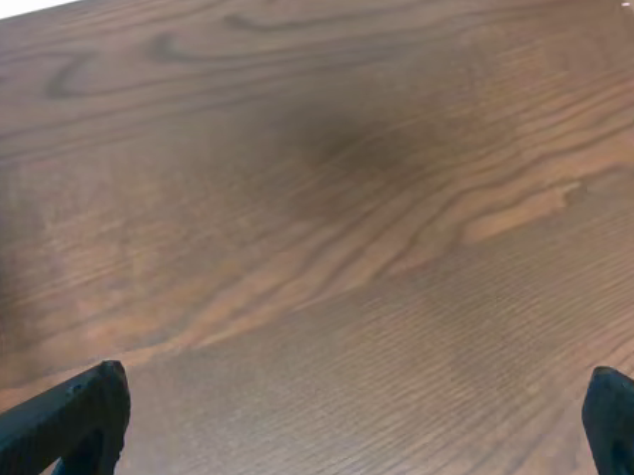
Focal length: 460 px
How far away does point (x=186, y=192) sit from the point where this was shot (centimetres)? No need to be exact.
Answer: It's roughly 40 centimetres from the lens.
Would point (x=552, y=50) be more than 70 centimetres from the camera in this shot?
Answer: No
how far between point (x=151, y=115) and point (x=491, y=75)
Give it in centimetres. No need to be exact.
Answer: approx 32 centimetres
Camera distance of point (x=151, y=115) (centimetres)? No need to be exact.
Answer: Maybe 42 centimetres.
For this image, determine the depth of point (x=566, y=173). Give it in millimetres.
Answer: It's roughly 392 millimetres from the lens.
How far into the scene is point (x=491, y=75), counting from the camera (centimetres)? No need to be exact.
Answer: The depth is 43 centimetres.
